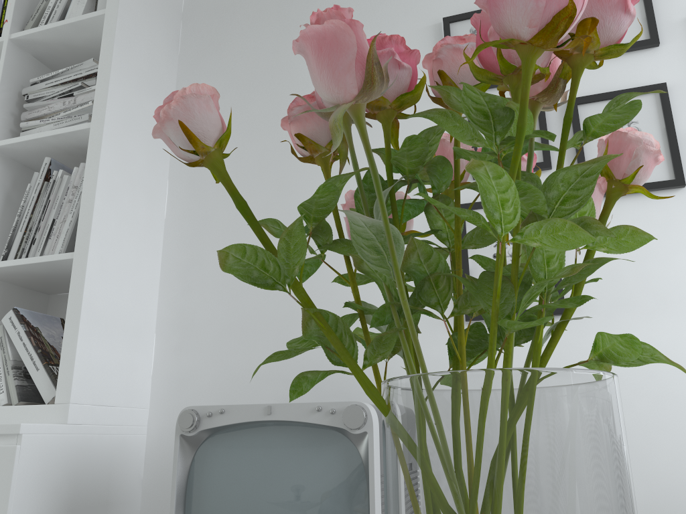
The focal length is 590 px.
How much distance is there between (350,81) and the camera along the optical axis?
35cm

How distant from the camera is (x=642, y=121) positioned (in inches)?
57.4

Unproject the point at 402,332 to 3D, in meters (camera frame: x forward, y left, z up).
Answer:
(0.42, -0.04, -0.05)

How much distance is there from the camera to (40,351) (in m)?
1.49

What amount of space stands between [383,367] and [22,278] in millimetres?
1069

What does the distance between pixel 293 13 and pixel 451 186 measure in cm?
154

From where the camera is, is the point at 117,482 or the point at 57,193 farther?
the point at 57,193

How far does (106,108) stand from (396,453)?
1.52m

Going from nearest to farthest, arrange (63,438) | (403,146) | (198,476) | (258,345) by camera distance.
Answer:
1. (403,146)
2. (198,476)
3. (63,438)
4. (258,345)

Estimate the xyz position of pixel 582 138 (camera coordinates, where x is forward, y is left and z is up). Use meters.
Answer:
(0.43, -0.17, 0.09)

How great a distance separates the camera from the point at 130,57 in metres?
1.76

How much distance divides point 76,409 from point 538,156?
1.30 metres

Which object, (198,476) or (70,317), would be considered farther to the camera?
(70,317)

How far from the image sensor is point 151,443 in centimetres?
165

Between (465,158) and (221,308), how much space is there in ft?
4.38

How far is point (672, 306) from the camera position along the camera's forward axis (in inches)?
52.4

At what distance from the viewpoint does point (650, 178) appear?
4.64ft

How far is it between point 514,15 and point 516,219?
11 cm

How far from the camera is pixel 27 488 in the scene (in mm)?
1264

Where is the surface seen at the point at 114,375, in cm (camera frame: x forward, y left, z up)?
(155, 60, -31)

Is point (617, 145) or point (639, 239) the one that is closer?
point (639, 239)

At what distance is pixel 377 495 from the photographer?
1.06m

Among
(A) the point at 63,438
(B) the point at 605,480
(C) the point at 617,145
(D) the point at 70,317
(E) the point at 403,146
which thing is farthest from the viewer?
(D) the point at 70,317
